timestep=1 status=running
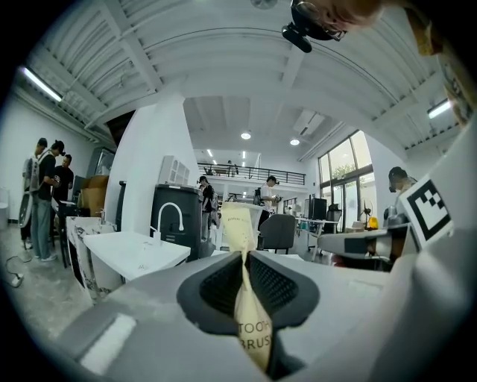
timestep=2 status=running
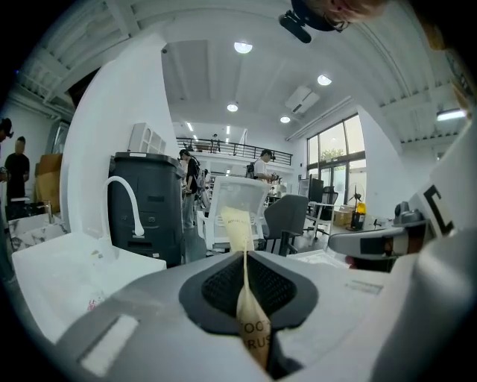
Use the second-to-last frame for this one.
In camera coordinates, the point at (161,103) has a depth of 101 centimetres.
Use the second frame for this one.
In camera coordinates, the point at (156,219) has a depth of 69 centimetres.
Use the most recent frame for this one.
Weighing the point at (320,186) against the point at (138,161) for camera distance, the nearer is the point at (138,161).
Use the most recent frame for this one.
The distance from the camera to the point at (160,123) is 209 centimetres.
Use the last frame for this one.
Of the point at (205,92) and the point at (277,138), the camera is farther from the point at (277,138).
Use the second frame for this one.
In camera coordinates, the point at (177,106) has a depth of 431 centimetres.
